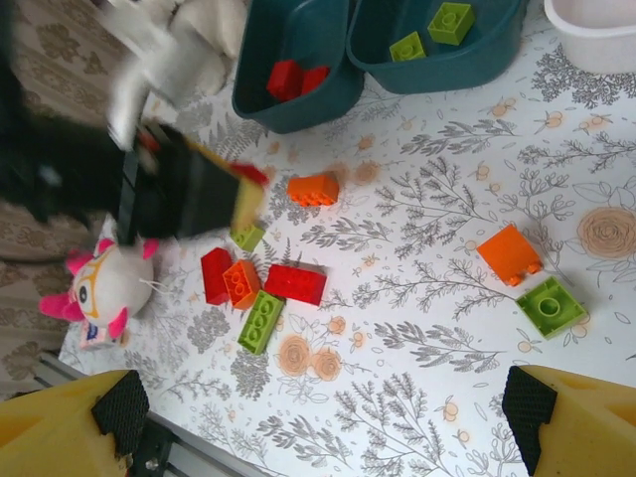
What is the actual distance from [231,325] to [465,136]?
0.33m

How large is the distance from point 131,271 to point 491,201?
44.5 cm

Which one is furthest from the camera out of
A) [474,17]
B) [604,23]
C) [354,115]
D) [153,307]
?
[153,307]

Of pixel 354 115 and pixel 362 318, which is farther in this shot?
pixel 354 115

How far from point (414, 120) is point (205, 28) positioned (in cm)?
38.2

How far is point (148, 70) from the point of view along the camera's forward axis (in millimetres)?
211

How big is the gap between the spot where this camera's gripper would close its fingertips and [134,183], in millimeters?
177

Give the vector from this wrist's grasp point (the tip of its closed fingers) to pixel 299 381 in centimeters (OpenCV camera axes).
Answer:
(-2.2, 10.6, 29.0)

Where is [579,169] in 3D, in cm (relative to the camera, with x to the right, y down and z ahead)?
(20.2, -5.4, 30.0)

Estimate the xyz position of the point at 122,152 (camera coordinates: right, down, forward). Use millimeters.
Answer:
(-115, -50, 224)

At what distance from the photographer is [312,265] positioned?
0.42 metres

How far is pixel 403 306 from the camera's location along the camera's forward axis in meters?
0.35

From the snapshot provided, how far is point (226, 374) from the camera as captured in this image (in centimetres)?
44.0

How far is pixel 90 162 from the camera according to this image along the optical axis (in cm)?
21.5

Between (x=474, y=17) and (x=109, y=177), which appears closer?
(x=109, y=177)

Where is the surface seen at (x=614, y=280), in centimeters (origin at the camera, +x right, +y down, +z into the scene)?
(20.4, 3.0, 26.7)

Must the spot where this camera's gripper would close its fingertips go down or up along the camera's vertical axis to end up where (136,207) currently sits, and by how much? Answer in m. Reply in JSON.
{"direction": "up", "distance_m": 0.053}

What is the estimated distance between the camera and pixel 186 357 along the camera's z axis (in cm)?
48.5

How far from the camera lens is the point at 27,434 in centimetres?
6.3

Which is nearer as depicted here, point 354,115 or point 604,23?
point 604,23

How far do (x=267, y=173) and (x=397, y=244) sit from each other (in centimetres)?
21.4

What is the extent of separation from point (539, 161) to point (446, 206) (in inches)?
3.23

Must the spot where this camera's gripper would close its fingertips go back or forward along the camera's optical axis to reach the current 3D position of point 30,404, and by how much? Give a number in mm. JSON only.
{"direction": "back", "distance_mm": 22}

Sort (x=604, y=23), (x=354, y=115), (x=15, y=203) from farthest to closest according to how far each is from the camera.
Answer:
(x=354, y=115) > (x=604, y=23) > (x=15, y=203)

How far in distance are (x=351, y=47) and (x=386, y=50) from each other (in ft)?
0.21

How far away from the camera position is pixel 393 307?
0.35 meters

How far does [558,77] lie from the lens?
0.33 meters
